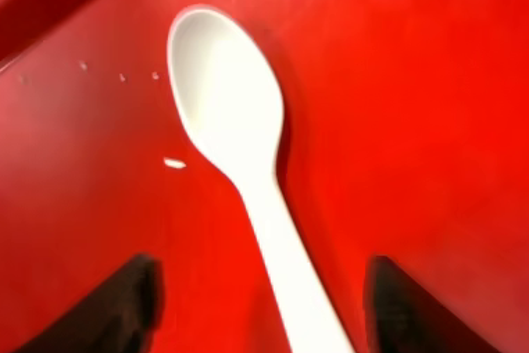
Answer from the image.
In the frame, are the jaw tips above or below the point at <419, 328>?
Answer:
above
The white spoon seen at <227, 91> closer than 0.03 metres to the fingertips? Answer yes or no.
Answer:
no
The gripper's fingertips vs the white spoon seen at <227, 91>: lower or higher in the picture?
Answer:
lower
